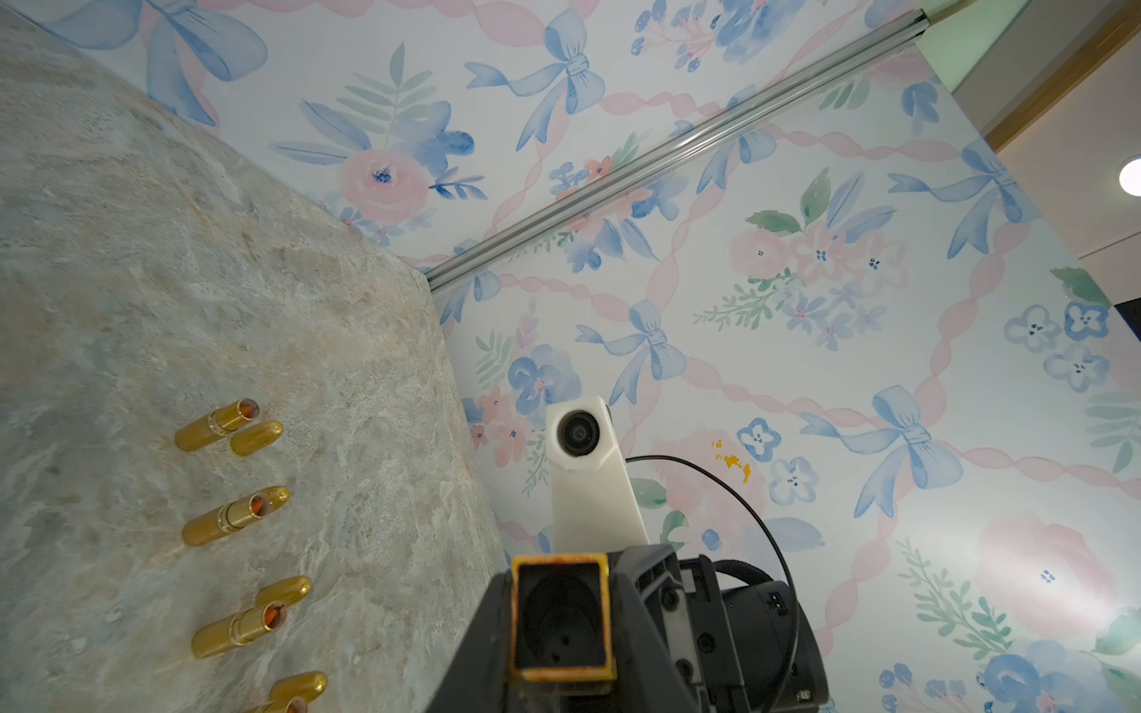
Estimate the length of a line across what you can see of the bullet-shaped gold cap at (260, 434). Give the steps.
Actual size ~ 4.4 cm
Opposite edges: (232, 450), (281, 424)
Size in the image = sqrt((281 - 232)**2 + (450 - 424)**2) = 55 px
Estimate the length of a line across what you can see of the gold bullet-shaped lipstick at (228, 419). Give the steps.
Actual size ~ 6.3 cm
Opposite edges: (176, 443), (258, 406)
Size in the image = sqrt((258 - 176)**2 + (443 - 406)**2) = 90 px
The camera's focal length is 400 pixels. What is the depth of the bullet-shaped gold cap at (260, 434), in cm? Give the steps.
Depth = focal length * actual size / size in the image = 400 * 4.4 / 55 = 32.0 cm
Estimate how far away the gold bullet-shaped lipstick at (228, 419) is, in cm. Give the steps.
Depth = focal length * actual size / size in the image = 400 * 6.3 / 90 = 28.0 cm
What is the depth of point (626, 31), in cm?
50.8
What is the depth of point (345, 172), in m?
0.540
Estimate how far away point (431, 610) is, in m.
0.462
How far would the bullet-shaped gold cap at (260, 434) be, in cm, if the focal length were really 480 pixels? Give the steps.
Depth = focal length * actual size / size in the image = 480 * 4.4 / 55 = 38.4 cm
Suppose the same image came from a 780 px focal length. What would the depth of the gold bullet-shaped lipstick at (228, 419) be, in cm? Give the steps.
Depth = focal length * actual size / size in the image = 780 * 6.3 / 90 = 54.6 cm
